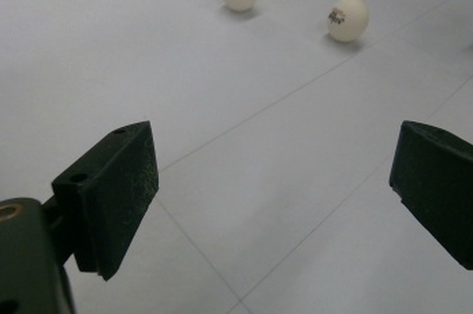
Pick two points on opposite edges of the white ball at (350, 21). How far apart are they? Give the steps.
True size ≈ 3.7 cm
Opposite edges: (328, 21), (368, 21)
Size in the image = 368 - 328 = 40 px
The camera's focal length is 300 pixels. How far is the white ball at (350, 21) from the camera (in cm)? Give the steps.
Distance from the camera = focal length · true size / size in the image = 300 · 3.7 / 40 = 27.8 cm
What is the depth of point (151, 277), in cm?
15.0
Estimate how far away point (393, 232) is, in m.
0.178
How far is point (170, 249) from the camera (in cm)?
16.0
